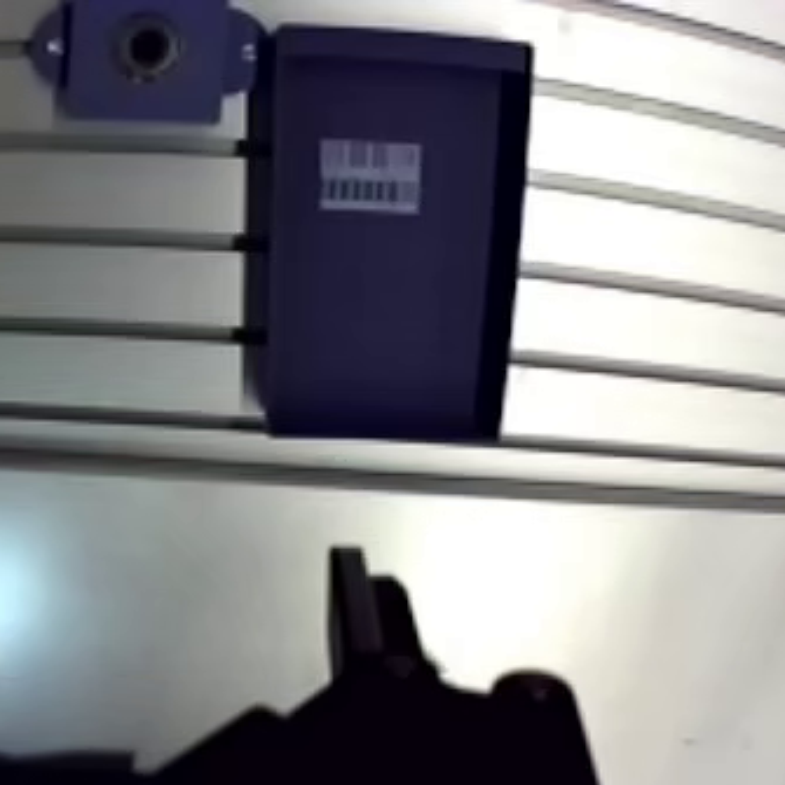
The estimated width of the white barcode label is 0.050 meters.
